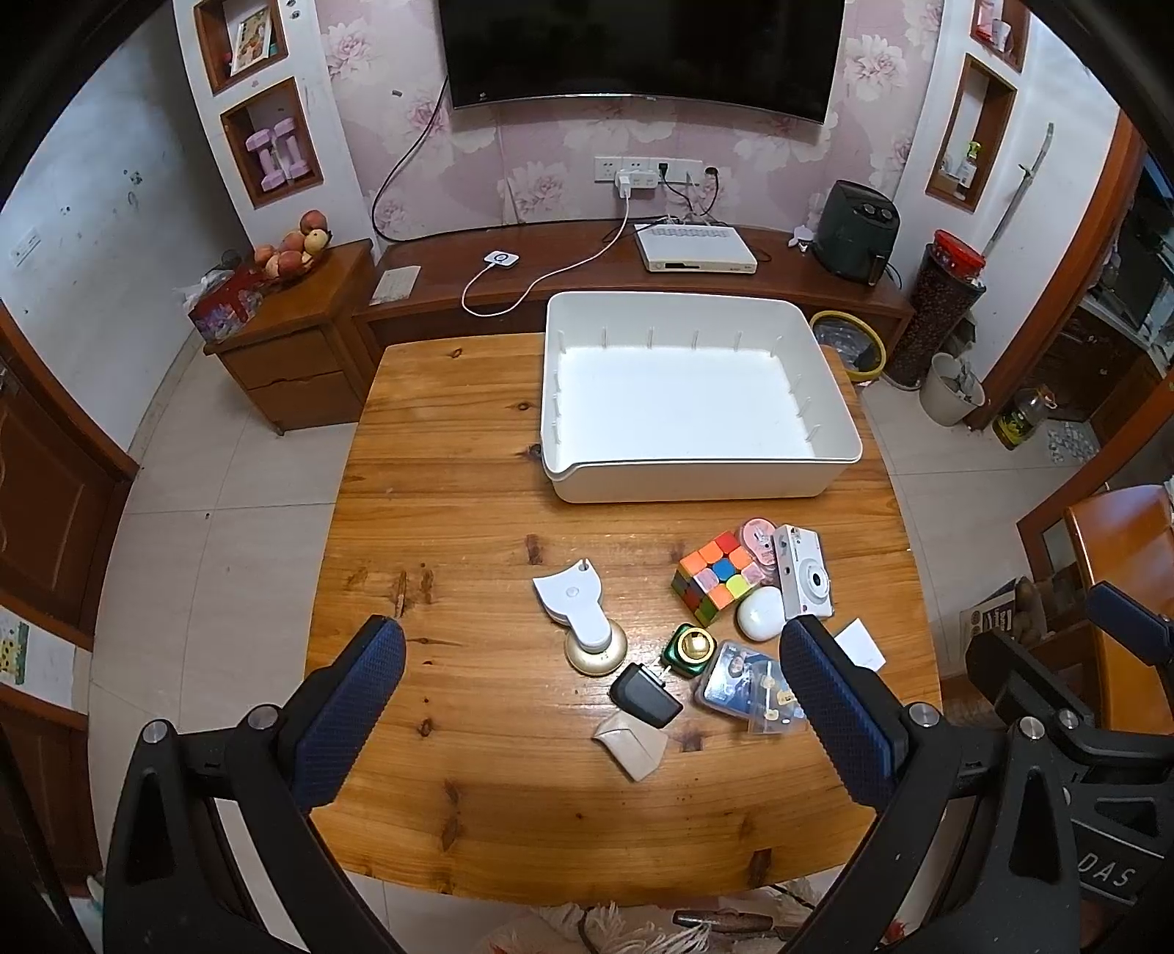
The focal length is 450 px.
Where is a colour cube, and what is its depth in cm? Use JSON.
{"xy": [719, 574], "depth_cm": 33.8}
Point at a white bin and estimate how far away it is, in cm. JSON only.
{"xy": [670, 395], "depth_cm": 49.1}
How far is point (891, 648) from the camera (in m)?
0.347
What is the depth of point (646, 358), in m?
0.520
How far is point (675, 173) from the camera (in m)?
1.069
